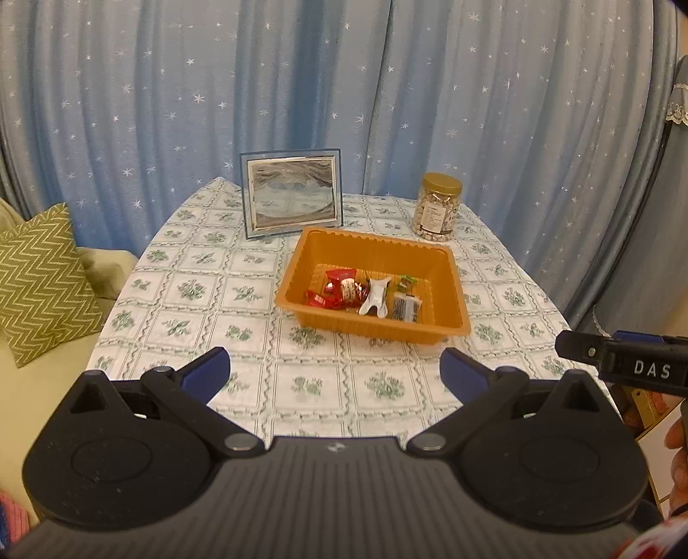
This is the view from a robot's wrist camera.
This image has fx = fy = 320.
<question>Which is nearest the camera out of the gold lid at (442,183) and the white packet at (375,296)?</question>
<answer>The white packet.</answer>
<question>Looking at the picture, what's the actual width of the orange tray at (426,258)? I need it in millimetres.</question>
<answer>About 271 millimetres.</answer>
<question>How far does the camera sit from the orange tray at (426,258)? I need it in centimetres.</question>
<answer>About 56.8 centimetres.</answer>
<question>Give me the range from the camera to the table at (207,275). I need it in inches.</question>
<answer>About 21.2 inches.</answer>
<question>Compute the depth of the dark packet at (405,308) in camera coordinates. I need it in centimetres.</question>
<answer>About 49.3 centimetres.</answer>
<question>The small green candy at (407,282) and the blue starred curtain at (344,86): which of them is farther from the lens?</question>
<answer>The blue starred curtain.</answer>
